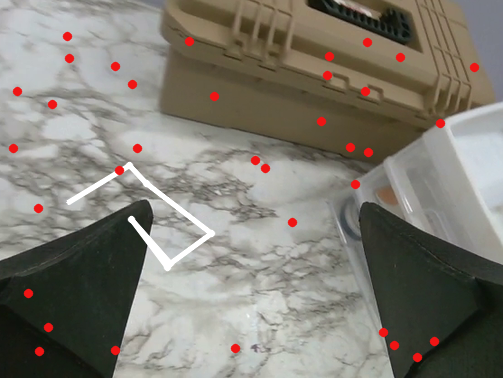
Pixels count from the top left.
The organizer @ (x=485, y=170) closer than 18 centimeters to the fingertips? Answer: No.
